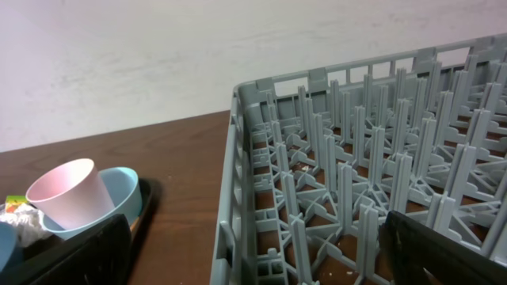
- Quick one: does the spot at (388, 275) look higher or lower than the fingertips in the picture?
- lower
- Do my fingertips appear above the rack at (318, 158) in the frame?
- no
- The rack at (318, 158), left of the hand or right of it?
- right
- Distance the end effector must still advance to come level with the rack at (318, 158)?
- 0.241 m
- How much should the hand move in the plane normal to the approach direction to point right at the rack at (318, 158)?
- right by 0.090 m, down by 0.098 m
